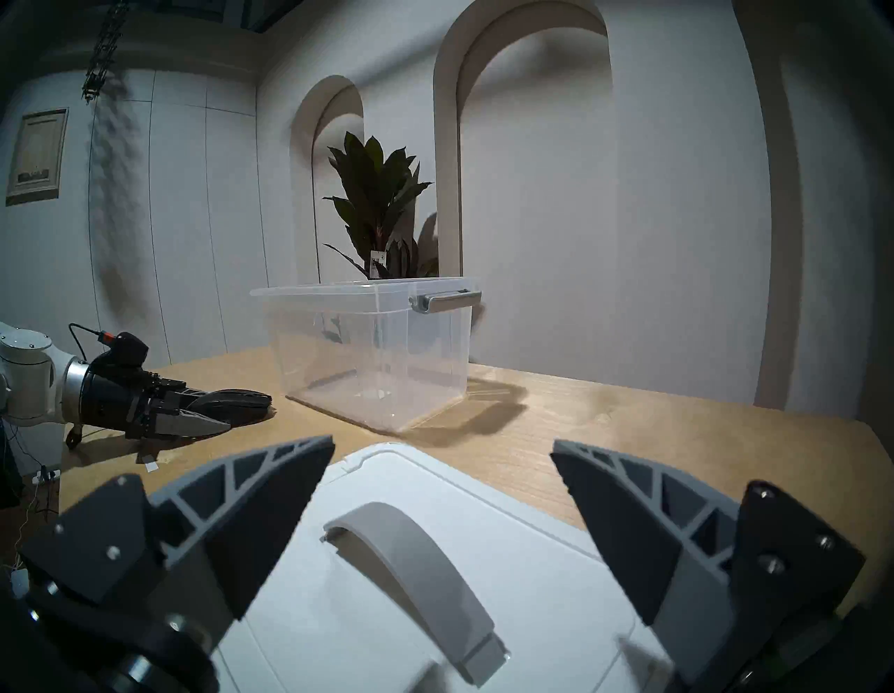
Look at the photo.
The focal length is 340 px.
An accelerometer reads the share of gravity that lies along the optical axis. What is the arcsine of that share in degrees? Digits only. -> 11
